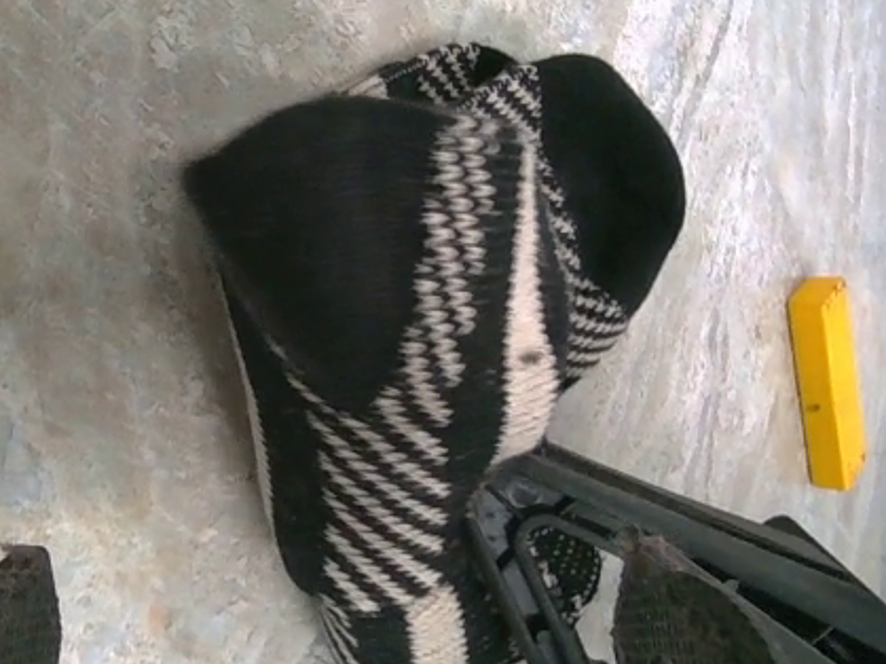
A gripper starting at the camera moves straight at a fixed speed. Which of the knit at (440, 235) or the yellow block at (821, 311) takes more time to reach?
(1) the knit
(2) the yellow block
(2) the yellow block
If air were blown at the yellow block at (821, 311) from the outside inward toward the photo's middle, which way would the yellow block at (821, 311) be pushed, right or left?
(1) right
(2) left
(2) left
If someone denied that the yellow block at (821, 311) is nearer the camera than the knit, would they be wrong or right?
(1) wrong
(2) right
(2) right
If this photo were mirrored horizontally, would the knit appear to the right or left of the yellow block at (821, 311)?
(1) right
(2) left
(1) right
